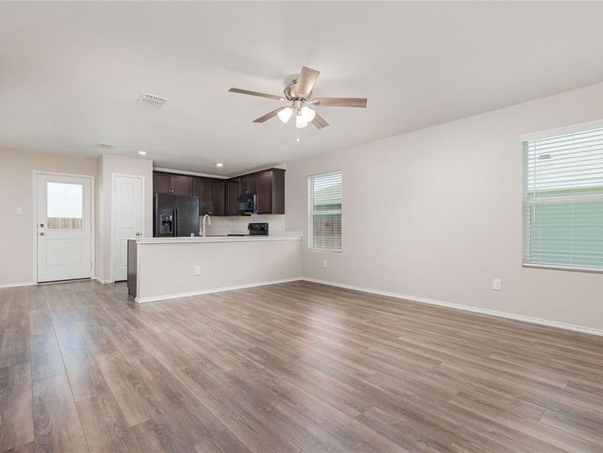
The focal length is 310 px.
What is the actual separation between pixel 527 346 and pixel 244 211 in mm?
5821

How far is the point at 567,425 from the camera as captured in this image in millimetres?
1603

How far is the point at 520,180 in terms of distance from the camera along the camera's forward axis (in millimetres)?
3380

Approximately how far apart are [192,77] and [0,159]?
493cm

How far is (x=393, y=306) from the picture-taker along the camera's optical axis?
4.07m

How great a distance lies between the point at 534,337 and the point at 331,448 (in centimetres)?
250

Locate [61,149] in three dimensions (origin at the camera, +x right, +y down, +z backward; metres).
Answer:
(-4.12, -1.32, -5.55)

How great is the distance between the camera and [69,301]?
452 cm

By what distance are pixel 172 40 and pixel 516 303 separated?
13.6 feet

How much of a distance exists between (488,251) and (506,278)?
36cm

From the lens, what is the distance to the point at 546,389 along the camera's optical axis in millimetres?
1957

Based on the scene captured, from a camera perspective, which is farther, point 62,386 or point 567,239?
point 567,239

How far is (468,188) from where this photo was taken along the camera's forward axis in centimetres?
383

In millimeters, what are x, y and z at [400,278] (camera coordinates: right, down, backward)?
(1472, 765, -4578)

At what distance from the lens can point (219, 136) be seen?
4.67m

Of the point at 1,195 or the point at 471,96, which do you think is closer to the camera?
the point at 471,96

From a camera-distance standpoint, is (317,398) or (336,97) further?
(336,97)

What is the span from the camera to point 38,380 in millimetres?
2208

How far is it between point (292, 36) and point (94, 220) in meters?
5.91

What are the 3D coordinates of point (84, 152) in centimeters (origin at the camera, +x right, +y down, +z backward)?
(-387, -131, -576)

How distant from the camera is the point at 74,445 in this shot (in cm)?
153

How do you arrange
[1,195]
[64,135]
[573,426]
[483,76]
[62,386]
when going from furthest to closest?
[1,195] → [64,135] → [483,76] → [62,386] → [573,426]

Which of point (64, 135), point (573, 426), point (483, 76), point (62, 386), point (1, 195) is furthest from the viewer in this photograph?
point (1, 195)
